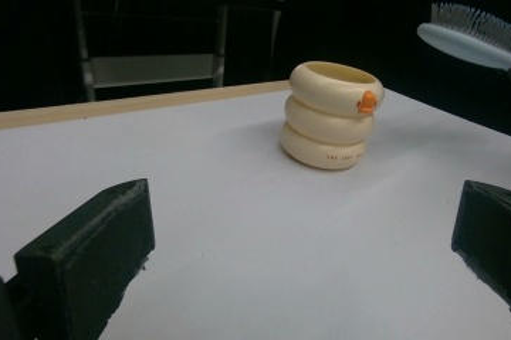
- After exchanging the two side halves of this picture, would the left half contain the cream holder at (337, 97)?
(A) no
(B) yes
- (B)
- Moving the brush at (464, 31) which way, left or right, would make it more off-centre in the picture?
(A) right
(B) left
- (A)
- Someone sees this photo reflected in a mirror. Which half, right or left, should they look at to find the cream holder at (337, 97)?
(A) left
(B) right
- (A)
